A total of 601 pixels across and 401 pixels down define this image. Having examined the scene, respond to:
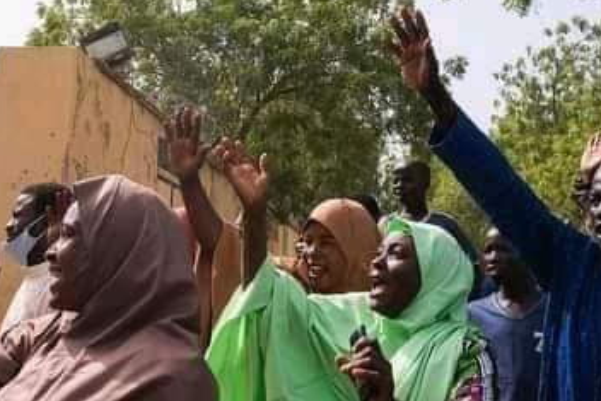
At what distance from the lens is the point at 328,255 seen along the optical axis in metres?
3.75

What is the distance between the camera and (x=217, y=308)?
3.81 meters

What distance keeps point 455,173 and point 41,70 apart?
4970mm

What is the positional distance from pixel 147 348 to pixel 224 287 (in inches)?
69.4

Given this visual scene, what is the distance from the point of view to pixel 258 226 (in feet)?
10.5

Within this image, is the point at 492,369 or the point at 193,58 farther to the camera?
the point at 193,58

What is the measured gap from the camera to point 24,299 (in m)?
3.90

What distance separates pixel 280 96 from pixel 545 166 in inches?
426

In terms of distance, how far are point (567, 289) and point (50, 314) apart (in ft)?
4.62

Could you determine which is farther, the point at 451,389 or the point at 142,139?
the point at 142,139

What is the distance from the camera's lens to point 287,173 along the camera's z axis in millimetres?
17852

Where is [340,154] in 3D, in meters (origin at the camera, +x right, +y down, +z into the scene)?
(0.75, -0.88, 17.63)

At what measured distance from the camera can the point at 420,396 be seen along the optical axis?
270 cm

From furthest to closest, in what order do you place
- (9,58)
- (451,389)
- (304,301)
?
1. (9,58)
2. (304,301)
3. (451,389)

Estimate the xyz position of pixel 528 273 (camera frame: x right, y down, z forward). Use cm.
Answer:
(96, 30, 401)

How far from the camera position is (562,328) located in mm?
2546

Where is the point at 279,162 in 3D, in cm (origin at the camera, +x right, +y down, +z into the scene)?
(-41, -71, 1755)

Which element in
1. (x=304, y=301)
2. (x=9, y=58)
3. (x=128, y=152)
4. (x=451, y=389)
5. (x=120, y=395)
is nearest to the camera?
(x=120, y=395)

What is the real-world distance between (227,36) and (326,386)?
1482 centimetres

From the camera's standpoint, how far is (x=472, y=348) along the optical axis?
111 inches

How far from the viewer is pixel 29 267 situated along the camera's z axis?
4.03m

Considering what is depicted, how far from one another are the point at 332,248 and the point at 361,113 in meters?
14.5

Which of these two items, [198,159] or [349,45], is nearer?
[198,159]
